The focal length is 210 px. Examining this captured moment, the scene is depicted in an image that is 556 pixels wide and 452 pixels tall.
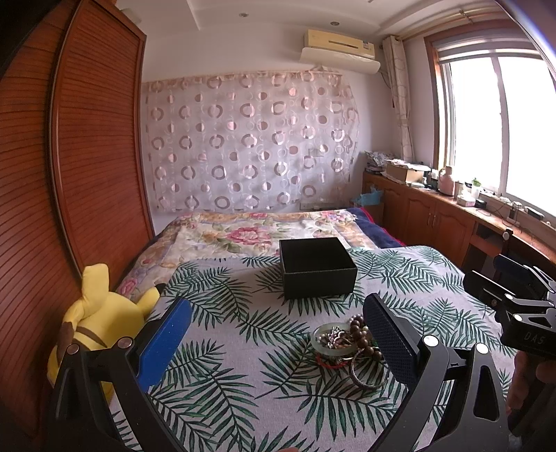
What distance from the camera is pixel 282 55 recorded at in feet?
5.347

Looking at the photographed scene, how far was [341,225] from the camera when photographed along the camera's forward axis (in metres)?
1.400

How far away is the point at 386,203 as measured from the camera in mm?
1908

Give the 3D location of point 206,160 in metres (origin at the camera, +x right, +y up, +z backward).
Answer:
(-0.723, 0.771, -1.986)

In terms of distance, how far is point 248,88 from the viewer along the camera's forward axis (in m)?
1.750

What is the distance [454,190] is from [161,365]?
1.937 metres

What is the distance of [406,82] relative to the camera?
4.997 ft

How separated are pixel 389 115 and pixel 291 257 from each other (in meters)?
2.504

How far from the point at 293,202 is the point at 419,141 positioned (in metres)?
1.570

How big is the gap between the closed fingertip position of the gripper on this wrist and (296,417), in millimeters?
170

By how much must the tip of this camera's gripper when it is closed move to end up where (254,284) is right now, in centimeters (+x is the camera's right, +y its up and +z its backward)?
(-4.4, -5.7, -27.3)

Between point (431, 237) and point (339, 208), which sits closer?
point (431, 237)

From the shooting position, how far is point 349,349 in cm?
23.3

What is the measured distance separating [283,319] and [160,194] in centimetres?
221.7

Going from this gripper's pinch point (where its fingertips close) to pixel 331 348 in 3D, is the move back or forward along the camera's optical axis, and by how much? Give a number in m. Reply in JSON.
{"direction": "forward", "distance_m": 0.112}

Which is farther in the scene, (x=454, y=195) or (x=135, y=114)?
(x=454, y=195)

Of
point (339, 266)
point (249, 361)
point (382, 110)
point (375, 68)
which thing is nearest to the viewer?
point (249, 361)

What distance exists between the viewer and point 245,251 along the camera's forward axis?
3.543 ft

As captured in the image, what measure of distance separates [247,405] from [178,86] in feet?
8.020

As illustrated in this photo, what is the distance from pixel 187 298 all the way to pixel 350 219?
133.4cm

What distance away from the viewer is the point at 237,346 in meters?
0.270

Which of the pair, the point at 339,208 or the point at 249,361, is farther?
the point at 339,208

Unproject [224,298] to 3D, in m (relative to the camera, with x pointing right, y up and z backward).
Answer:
(-0.096, -0.112, -0.365)

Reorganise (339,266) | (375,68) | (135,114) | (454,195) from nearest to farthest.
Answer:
(339,266) → (135,114) → (454,195) → (375,68)

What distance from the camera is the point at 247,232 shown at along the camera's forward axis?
1.324 metres

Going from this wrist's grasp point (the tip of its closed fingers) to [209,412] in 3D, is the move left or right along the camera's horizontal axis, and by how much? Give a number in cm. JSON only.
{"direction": "left", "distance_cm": 7.9}

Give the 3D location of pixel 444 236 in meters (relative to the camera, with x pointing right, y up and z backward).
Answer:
(1.202, 0.003, -1.203)
